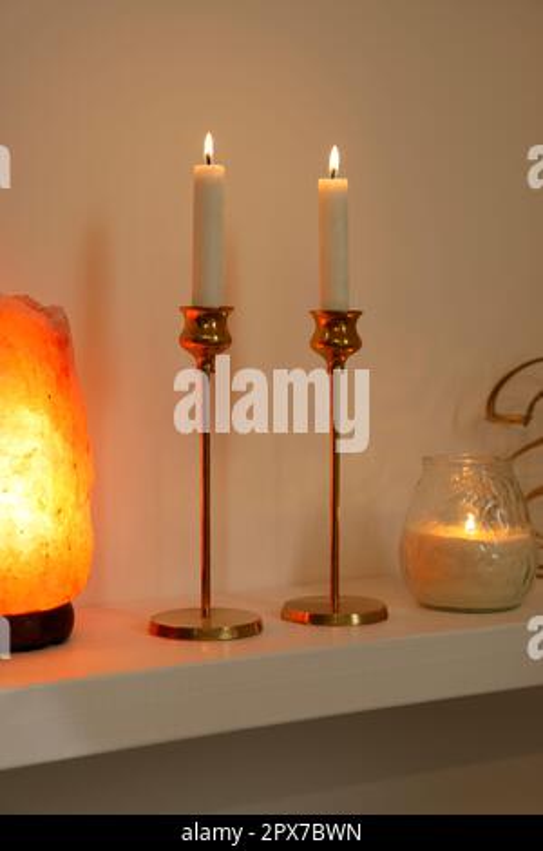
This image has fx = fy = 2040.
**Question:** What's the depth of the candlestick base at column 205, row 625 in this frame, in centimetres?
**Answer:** Approximately 137.5 centimetres

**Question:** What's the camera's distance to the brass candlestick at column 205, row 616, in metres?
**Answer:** Approximately 1.398 metres

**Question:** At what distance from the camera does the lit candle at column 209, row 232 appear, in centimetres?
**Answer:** Approximately 137.9 centimetres

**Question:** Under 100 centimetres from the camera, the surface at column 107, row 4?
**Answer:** No

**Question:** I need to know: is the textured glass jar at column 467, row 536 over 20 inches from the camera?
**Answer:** Yes

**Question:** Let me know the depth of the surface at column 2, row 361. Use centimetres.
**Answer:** Approximately 129.2 centimetres

